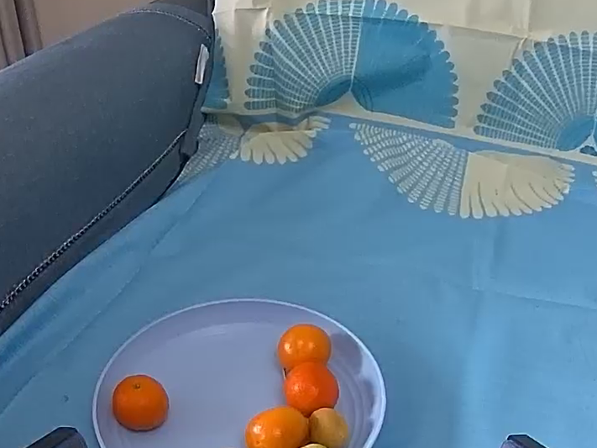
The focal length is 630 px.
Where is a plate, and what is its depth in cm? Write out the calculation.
Location: (214, 353)
Edge pixels: (92, 408), (384, 408)
Span in the image = 384 - 92 = 292 px
Real span ≈ 19.4 cm
Distance from the camera = focal length · real span / span in the image = 630 · 19.4 / 292 = 41.9 cm
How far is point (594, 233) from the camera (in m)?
0.580
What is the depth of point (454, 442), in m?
0.400
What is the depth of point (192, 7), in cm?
80.5
